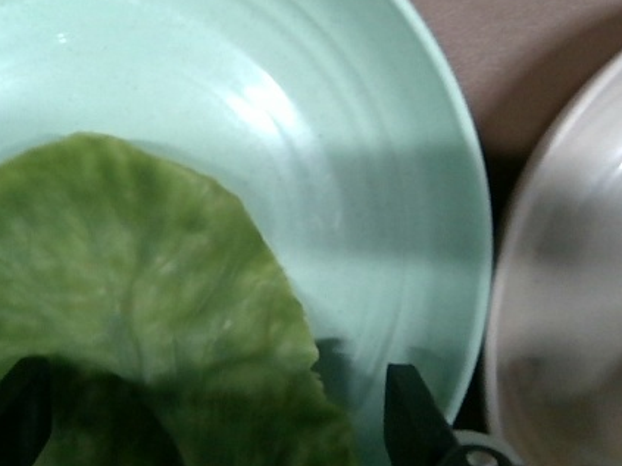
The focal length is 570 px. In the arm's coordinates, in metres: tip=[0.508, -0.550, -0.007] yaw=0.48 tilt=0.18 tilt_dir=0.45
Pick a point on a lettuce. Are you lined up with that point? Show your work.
Lettuce: at (94, 256)
Spot straight below the gripper: (218, 390)
Error right in the image ≈ -0.031 m
Error up in the image ≈ 0.044 m
Image right, in the arm's axes = (cos(yaw), sin(yaw)) = (cos(0.48), sin(0.48)) = (0.887, 0.462)
Image up, in the arm's axes = (-sin(yaw), cos(yaw)) = (-0.462, 0.887)
Move = error right · image right + error up · image up = -0.031 · (0.887, 0.462) + 0.044 · (-0.462, 0.887) = (-0.048, 0.025) m
Target = tip + move = (0.508, -0.550) + (-0.048, 0.025) = (0.460, -0.525) m
Length of the move = √((-0.048)² + 0.025²) = 0.054 m
Lined up (within 0.02 m)? 0.054 ≥ 0.02, so no
